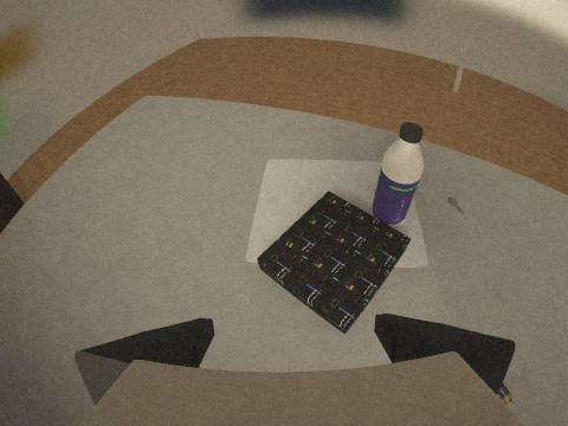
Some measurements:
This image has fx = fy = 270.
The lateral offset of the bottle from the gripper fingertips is 143 mm right.
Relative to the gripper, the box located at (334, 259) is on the right.
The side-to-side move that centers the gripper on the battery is 284 mm right.
